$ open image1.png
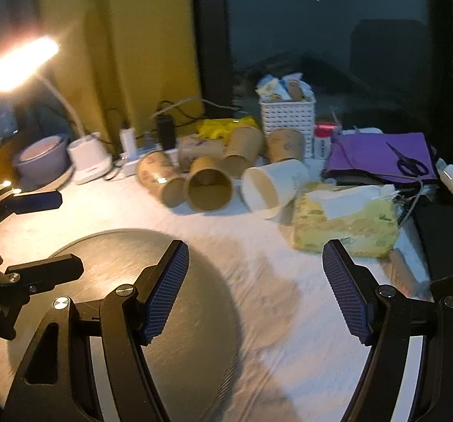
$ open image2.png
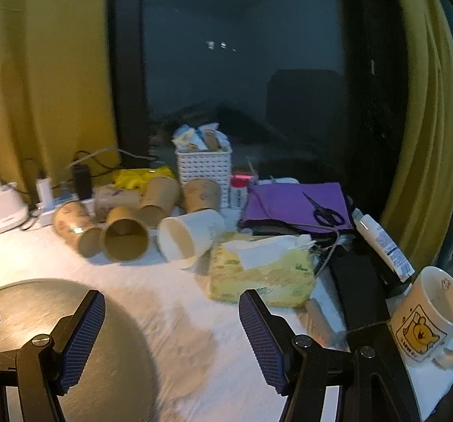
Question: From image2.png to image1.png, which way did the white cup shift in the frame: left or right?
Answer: Right.

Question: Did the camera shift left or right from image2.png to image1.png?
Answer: Left.

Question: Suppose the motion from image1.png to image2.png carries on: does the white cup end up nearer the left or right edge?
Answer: Left.

